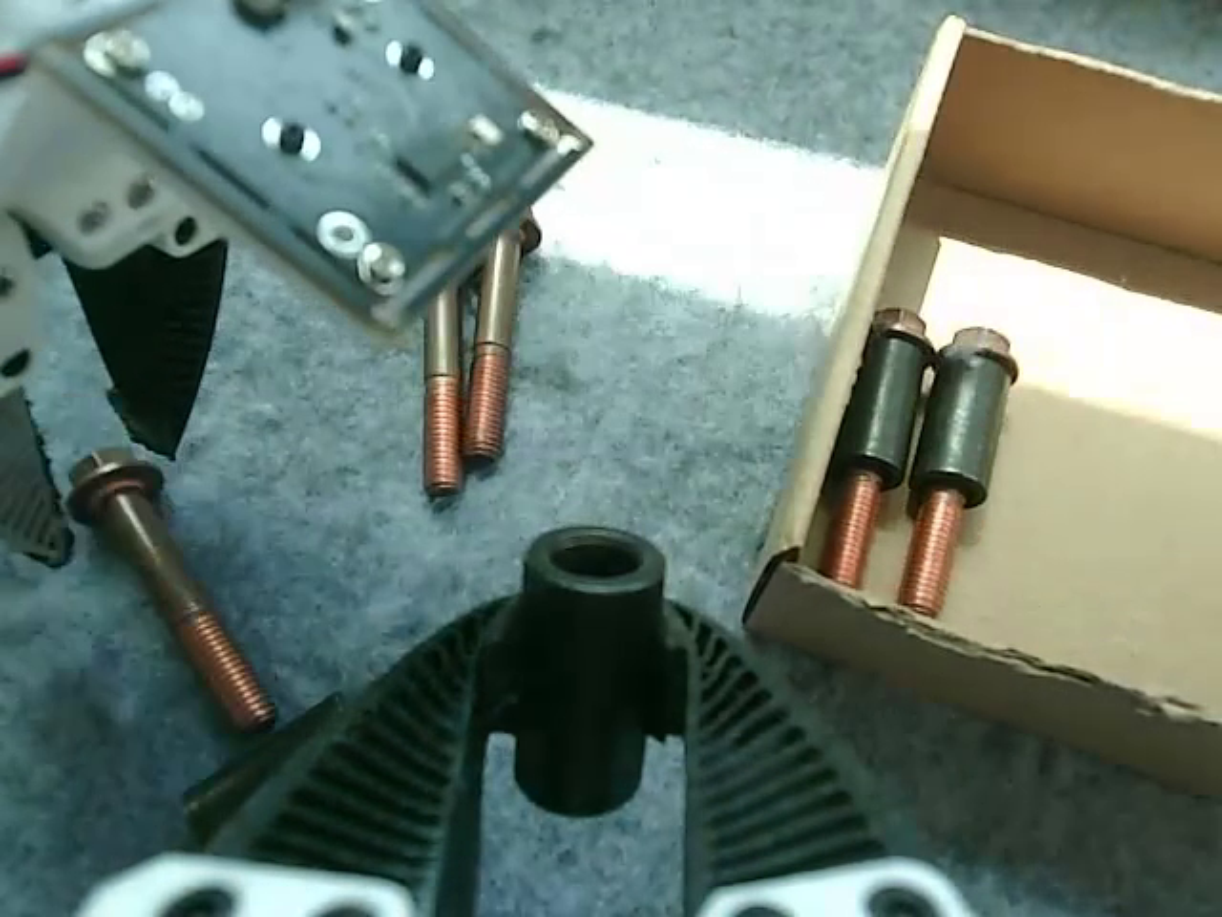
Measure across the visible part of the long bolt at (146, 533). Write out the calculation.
Physical size ≈ 6.2 cm
Endpoints: (88, 457), (255, 676)
Apparent size = √((255 − 88)² + (676 − 457)²) = 275 px
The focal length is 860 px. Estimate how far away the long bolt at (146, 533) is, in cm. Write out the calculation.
Distance = focal length × physical size / apparent size = 860 × 6.2 / 275 = 19.4 cm
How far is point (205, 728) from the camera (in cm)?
18.1
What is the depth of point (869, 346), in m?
0.211
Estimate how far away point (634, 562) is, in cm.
11.8
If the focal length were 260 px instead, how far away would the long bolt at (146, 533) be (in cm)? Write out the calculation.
Distance = focal length × physical size / apparent size = 260 × 6.2 / 275 = 5.9 cm
